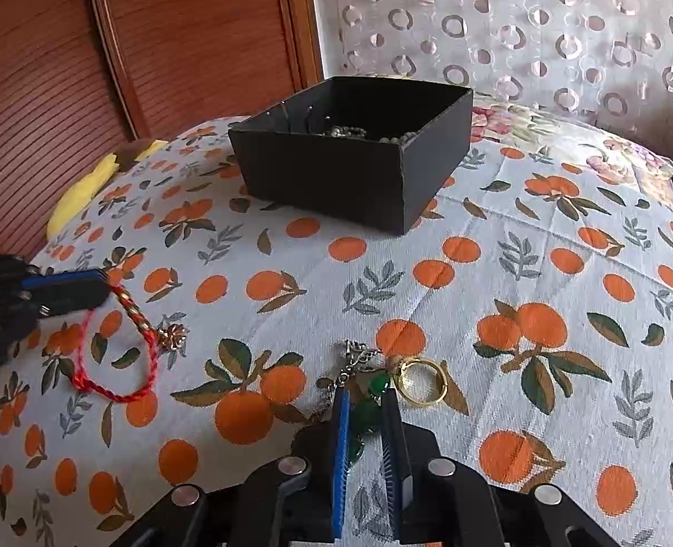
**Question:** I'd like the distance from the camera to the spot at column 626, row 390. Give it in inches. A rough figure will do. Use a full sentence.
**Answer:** Seen from the camera, the spot at column 626, row 390 lies at a depth of 4 in.

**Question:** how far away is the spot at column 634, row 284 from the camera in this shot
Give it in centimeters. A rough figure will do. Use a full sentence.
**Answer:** The distance between the lens and the spot at column 634, row 284 is 14 cm.

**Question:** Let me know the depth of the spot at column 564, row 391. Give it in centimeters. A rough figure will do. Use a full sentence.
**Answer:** The spot at column 564, row 391 has a depth from the camera of 11 cm.

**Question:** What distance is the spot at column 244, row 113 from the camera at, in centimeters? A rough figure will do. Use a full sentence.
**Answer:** The spot at column 244, row 113 sits 110 cm from the camera.

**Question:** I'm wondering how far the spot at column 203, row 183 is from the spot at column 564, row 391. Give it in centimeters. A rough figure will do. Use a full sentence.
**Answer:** The straight-line distance between the spot at column 564, row 391 and the spot at column 203, row 183 is 31 cm.

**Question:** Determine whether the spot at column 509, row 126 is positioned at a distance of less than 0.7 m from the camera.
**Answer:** No.

